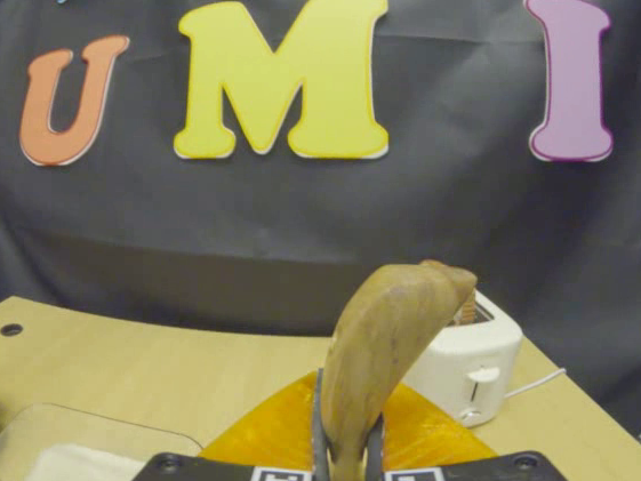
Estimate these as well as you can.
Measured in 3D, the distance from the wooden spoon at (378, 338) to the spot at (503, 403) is 479 mm.
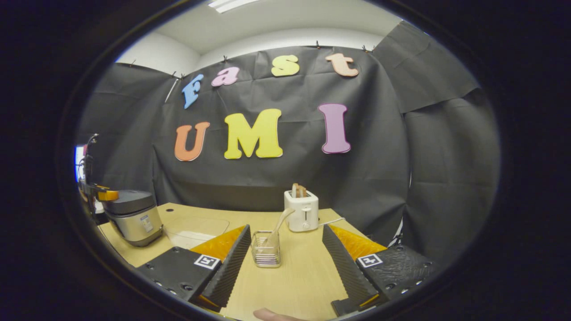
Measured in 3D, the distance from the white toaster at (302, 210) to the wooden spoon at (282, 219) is 158 mm.
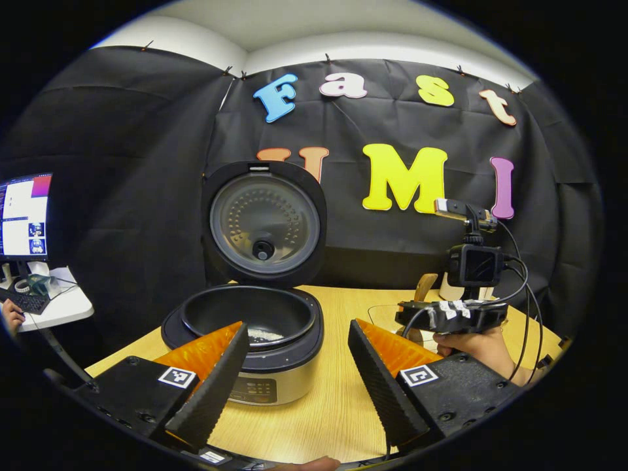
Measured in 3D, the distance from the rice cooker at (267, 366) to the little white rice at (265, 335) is 182 mm.
